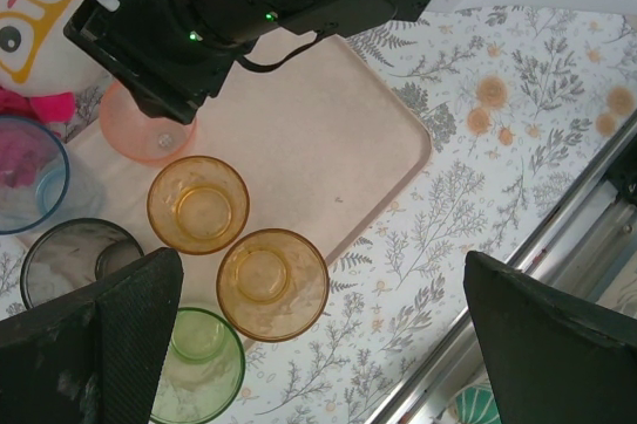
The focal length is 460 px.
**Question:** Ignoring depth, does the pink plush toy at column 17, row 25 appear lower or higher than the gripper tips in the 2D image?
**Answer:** The pink plush toy at column 17, row 25 is higher in the 2D image.

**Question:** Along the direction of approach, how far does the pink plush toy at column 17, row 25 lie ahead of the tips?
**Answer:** About 273 millimeters, forward only.

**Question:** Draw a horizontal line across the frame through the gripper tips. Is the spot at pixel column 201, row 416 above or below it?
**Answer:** The spot at pixel column 201, row 416 appears below the gripper tips in the frame.

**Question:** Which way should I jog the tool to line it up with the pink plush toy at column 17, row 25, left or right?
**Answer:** For the pink plush toy at column 17, row 25, it's left.

